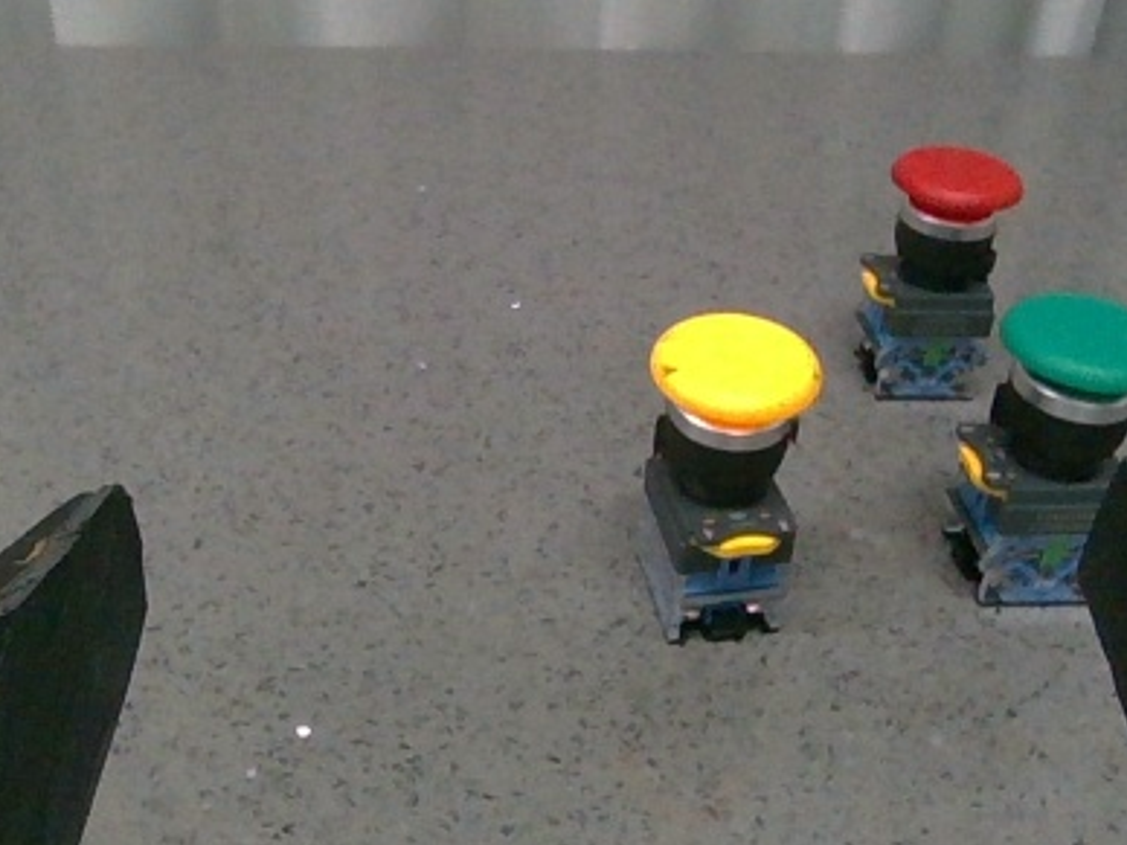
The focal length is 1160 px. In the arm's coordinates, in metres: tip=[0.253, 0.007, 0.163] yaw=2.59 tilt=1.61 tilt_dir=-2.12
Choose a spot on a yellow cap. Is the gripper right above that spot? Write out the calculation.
Yellow cap: at (739, 370)
Where the gripper would land: below the image
Gap right in the image ≈ 0.050 m
Gap up in the image ≈ 0.144 m
Image right, in the arm's axes = (cos(yaw), sin(yaw)) = (cos(2.59), sin(2.59)) = (-0.852, 0.524)
Image up, in the arm's axes = (-sin(yaw), cos(yaw)) = (-0.524, -0.852)
Move = gap right × image right + gap up × image up = 0.050 × (-0.852, 0.524) + 0.144 × (-0.524, -0.852) = (-0.118, -0.096) m
Goal = tip + move = (0.253, 0.007) + (-0.118, -0.096) = (0.135, -0.089) m
Distance to move = √((-0.118)² + (-0.096)²) = 0.152 m
Lined up (within 0.02 m)? 0.152 ≥ 0.02, so no
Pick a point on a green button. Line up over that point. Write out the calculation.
Green button: at (1087, 347)
Where the gripper would land: below the image
Gap right in the image ≈ 0.133 m
Gap up in the image ≈ 0.151 m
Image right, in the arm's axes = (cos(yaw), sin(yaw)) = (cos(2.59), sin(2.59)) = (-0.852, 0.524)
Image up, in the arm's axes = (-sin(yaw), cos(yaw)) = (-0.524, -0.852)
Move = gap right × image right + gap up × image up = 0.133 × (-0.852, 0.524) + 0.151 × (-0.524, -0.852) = (-0.192, -0.059) m
Goal = tip + move = (0.253, 0.007) + (-0.192, -0.059) = (0.061, -0.052) m
Distance to move = √((-0.192)² + (-0.059)²) = 0.201 m
Lined up before moving (within 0.02 m)? 0.201 ≥ 0.02, so no
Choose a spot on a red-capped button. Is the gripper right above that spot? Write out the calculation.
Red-capped button: at (951, 181)
Where the gripper would land: below the image
Gap right in the image ≈ 0.131 m
Gap up in the image ≈ 0.238 m
Image right, in the arm's axes = (cos(yaw), sin(yaw)) = (cos(2.59), sin(2.59)) = (-0.852, 0.524)
Image up, in the arm's axes = (-sin(yaw), cos(yaw)) = (-0.524, -0.852)
Move = gap right × image right + gap up × image up = 0.131 × (-0.852, 0.524) + 0.238 × (-0.524, -0.852) = (-0.236, -0.134) m
Goal = tip + move = (0.253, 0.007) + (-0.236, -0.134) = (0.017, -0.127) m
Distance to move = √((-0.236)² + (-0.134)²) = 0.271 m
Lined up (within 0.02 m)? 0.271 ≥ 0.02, so no
